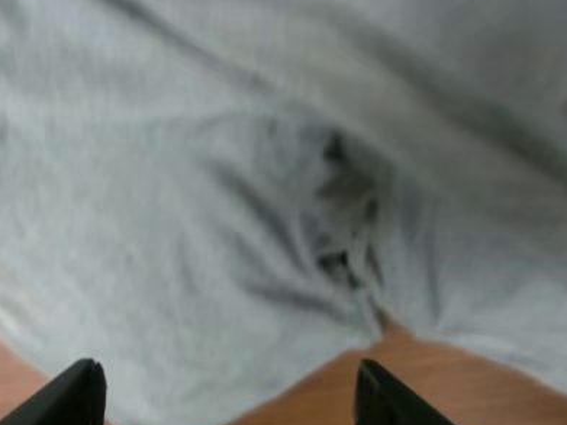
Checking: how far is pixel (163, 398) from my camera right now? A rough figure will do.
26 centimetres
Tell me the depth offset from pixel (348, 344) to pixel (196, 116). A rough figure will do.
-8 centimetres
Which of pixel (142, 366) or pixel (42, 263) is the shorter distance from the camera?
pixel (42, 263)
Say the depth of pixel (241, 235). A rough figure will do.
22 centimetres
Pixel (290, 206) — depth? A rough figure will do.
22 centimetres
